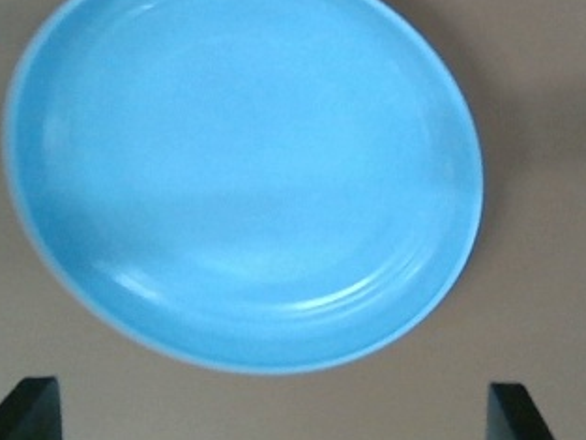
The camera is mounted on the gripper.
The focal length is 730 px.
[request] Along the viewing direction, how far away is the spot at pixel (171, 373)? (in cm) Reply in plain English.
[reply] The distance between the lens and the spot at pixel (171, 373) is 40.3 cm.
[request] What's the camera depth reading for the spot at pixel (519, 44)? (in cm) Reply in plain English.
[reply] Seen from the camera, the spot at pixel (519, 44) lies at a depth of 27.8 cm.
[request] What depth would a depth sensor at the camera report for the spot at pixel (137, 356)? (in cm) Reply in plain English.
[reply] Seen from the camera, the spot at pixel (137, 356) lies at a depth of 39.9 cm.
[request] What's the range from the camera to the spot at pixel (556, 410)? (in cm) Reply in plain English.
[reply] The z-distance from the camera to the spot at pixel (556, 410) is 37.8 cm.
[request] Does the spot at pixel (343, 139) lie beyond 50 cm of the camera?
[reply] Nope.
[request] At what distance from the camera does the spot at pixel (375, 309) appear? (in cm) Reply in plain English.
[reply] From where the picture was taken, the spot at pixel (375, 309) is about 34.0 cm away.
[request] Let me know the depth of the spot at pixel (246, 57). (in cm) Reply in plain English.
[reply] Seen from the camera, the spot at pixel (246, 57) lies at a depth of 29.2 cm.
